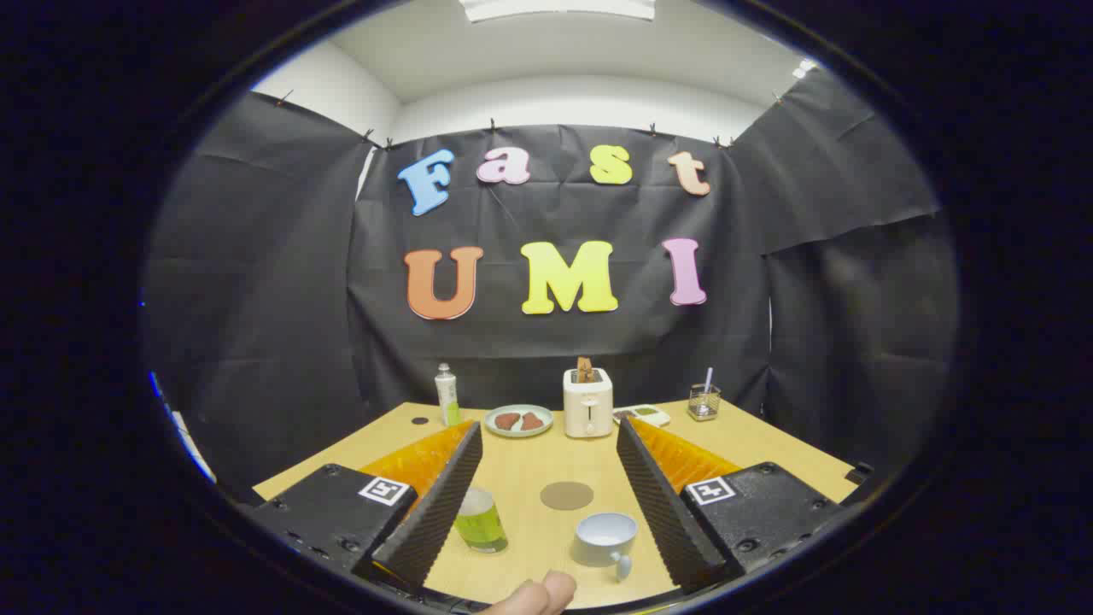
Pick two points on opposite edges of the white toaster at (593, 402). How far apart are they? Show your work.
True span: about 12.2 cm
Edge pixels: (563, 403), (612, 402)
Span in the image = sqrt((612 - 563)^2 + (403 - 402)^2) = 49 px
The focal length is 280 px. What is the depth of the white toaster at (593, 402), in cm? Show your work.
Distance from the camera = focal length * true span / span in the image = 280 * 12.2 / 49 = 69.7 cm
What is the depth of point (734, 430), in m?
0.547
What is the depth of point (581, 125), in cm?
105.3
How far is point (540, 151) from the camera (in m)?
1.036
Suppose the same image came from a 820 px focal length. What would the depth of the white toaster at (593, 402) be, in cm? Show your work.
Distance from the camera = focal length * true span / span in the image = 820 * 12.2 / 49 = 204.2 cm
